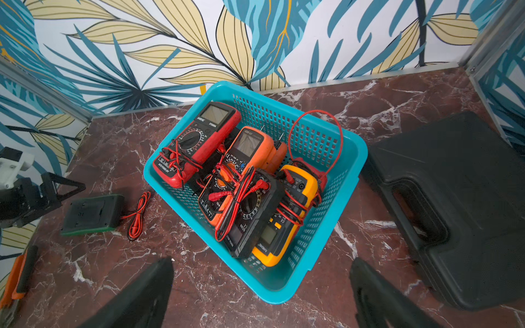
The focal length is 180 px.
Moving sideways, through which edge could the multimeter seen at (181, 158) leave the frame only after the longer trip: left or right?
1) right
2) left

1

To push the multimeter off the nearer of the photo's left and right edges, which side of it do I poke, left or right?
1) left
2) right

2

